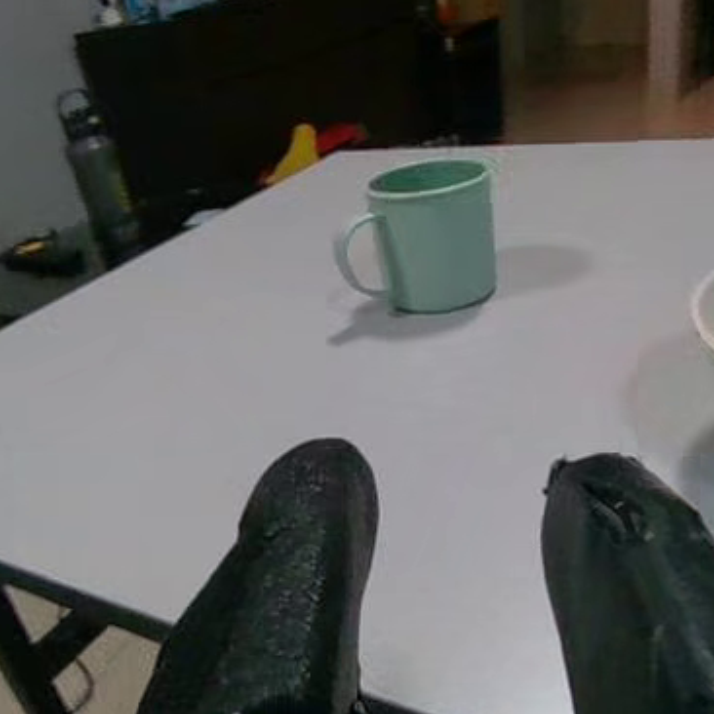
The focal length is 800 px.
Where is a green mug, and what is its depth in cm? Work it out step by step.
Pixel: (430, 215)
Edge pixels: (333, 241), (491, 232)
Size in pixels = √((491 − 333)² + (241 − 232)²) = 158 px
Actual size ≈ 9.8 cm
Depth = focal length × actual size / size in pixels = 800 × 9.8 / 158 = 49.6 cm
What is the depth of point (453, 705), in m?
0.243
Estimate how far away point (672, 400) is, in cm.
36.6
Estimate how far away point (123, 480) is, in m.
0.394
